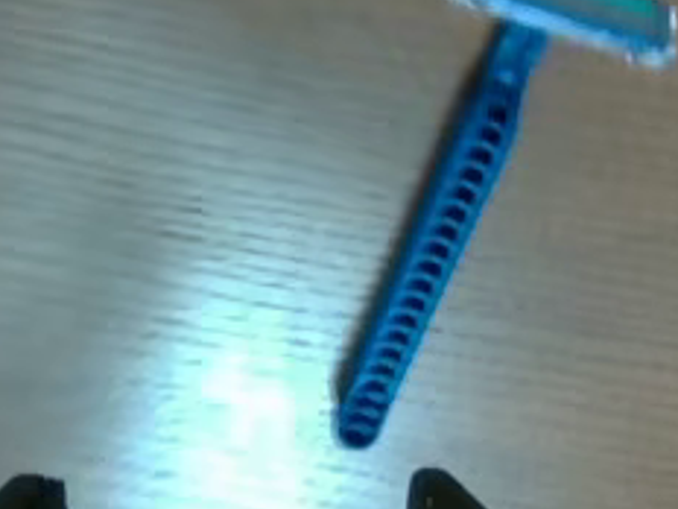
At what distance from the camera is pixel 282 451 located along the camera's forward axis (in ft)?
0.765

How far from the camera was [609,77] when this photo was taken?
0.644 ft

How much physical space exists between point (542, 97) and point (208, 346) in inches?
3.56

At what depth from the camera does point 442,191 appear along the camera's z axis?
193 mm

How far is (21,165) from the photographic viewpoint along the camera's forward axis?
19.4cm

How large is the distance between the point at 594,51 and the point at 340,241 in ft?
0.211

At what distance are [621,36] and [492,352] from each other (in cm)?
8.1

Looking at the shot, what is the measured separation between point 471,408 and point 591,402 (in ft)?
0.090

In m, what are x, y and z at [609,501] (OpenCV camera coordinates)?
(0.065, 0.060, 0.247)

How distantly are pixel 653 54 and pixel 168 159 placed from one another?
95 mm

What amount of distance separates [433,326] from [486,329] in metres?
0.012

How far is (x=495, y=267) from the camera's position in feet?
0.703

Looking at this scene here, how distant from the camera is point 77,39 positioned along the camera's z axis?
0.183 meters

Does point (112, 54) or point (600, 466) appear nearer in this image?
point (112, 54)

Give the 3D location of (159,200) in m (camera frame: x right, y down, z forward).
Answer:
(-0.039, -0.012, 0.200)

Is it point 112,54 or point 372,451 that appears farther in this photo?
point 372,451

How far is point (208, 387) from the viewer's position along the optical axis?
0.223 meters

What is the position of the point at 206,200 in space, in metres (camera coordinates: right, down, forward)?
(-0.029, -0.012, 0.201)

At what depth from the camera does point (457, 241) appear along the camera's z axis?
19.9 centimetres

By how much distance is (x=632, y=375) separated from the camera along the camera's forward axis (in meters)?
0.230
